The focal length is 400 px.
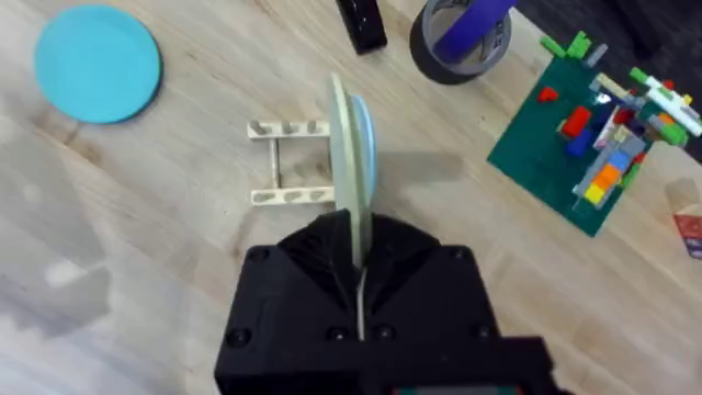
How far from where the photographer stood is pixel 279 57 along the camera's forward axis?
0.42 m

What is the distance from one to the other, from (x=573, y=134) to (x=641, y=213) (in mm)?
142

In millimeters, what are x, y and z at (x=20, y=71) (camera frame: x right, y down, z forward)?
(-327, -117, 389)

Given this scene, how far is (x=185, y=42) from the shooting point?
0.41 metres

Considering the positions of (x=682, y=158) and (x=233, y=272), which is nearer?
(x=233, y=272)

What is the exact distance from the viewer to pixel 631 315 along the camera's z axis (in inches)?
19.07

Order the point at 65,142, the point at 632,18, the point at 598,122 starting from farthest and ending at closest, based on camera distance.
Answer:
the point at 632,18, the point at 598,122, the point at 65,142

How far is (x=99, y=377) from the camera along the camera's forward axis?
40.7 centimetres

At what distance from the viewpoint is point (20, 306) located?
396mm

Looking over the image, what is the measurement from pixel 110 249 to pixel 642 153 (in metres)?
0.60

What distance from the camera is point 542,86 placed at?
458mm

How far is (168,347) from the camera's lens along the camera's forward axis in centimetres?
41.5

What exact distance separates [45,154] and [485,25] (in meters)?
0.43

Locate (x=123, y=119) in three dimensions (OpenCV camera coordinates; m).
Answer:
(-0.230, -0.072, 0.396)

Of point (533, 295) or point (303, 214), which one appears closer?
point (303, 214)

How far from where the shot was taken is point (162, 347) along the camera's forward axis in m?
0.41

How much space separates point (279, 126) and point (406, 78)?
0.15m
